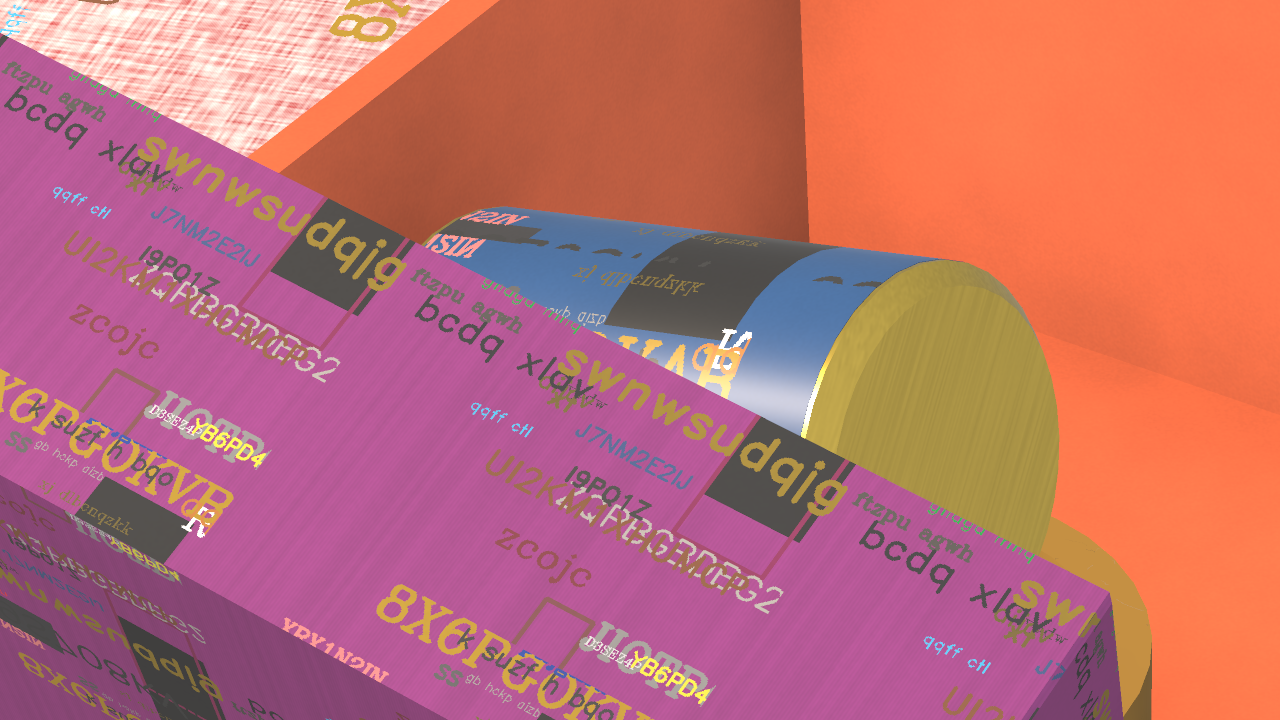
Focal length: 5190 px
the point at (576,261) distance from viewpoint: 92.0 cm
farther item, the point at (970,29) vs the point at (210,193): the point at (970,29)
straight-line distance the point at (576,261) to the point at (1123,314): 17.8 cm
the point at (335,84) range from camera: 117.4 cm
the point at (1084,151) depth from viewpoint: 104.3 cm
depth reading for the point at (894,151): 107.4 cm
